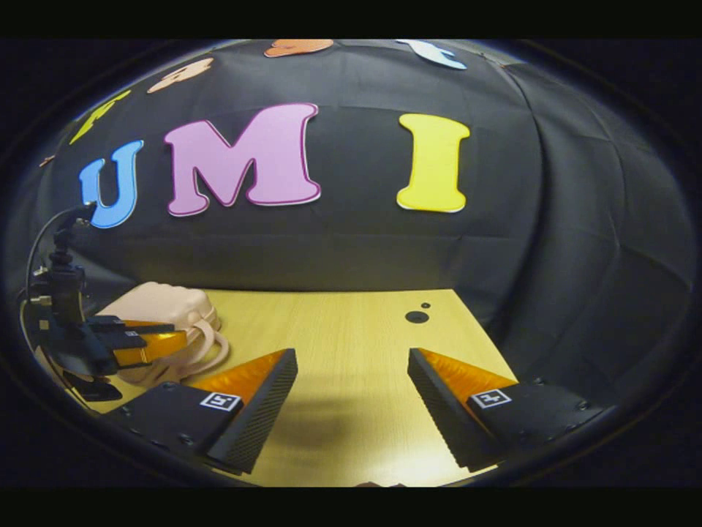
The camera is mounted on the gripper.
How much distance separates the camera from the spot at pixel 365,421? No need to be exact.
That's 0.23 m.

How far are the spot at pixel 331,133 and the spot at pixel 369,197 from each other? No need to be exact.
About 0.18 m apart.

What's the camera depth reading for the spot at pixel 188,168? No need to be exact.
The spot at pixel 188,168 sits about 0.35 m away.

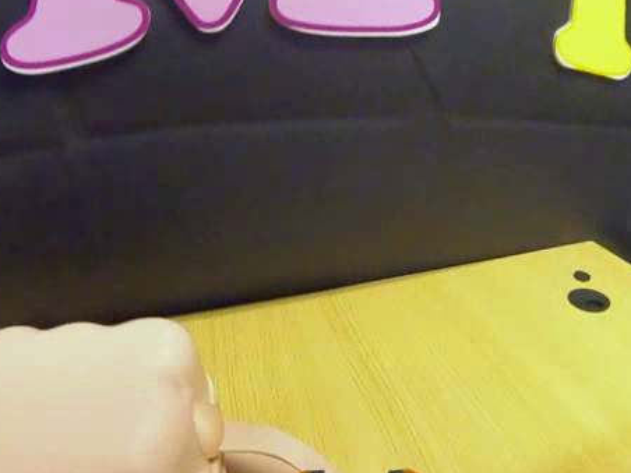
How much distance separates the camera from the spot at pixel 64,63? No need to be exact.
That's 0.28 m.

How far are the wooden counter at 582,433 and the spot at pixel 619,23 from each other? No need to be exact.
About 0.54 m apart.

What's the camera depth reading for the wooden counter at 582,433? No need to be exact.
The wooden counter at 582,433 sits about 0.30 m away.

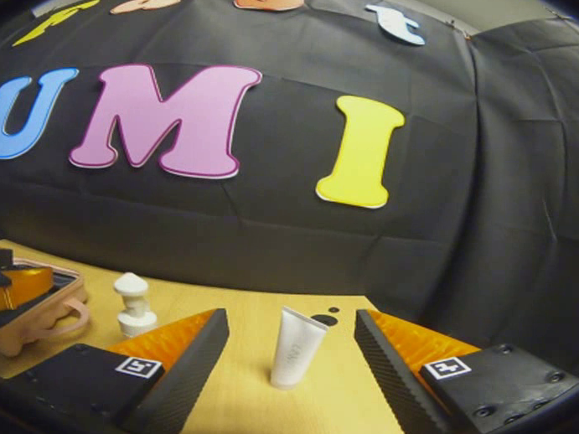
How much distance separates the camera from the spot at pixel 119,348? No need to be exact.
That's 0.08 m.

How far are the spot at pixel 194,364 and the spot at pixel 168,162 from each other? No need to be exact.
About 0.46 m apart.

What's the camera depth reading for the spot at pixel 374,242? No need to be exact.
The spot at pixel 374,242 sits about 0.59 m away.

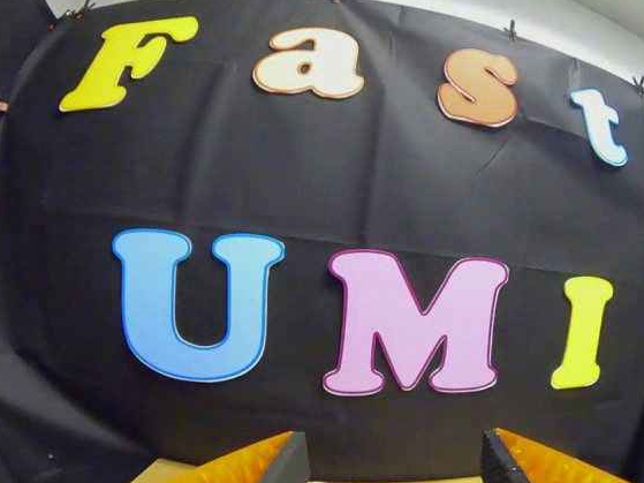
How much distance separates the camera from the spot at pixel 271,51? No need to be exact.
That's 0.74 m.

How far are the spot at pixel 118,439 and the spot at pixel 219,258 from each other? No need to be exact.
About 0.60 m apart.

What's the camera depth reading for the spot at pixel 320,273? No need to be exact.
The spot at pixel 320,273 sits about 0.67 m away.

